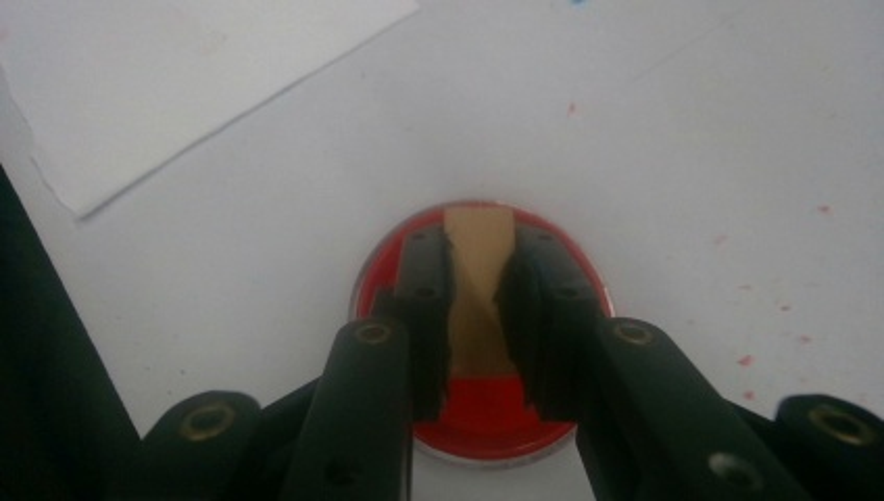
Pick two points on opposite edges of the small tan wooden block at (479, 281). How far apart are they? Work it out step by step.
Actual size ~ 3.5 cm
Edges: (479, 207), (479, 374)
Apparent size = 374 - 207 = 167 px
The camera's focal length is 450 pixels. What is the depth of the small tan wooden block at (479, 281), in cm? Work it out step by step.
Distance = focal length * actual size / apparent size = 450 * 3.5 / 167 = 9.4 cm
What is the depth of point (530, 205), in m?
0.16
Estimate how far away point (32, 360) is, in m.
0.14
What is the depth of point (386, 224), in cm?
15.6
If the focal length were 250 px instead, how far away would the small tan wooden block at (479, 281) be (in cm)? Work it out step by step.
Distance = focal length * actual size / apparent size = 250 * 3.5 / 167 = 5.2 cm
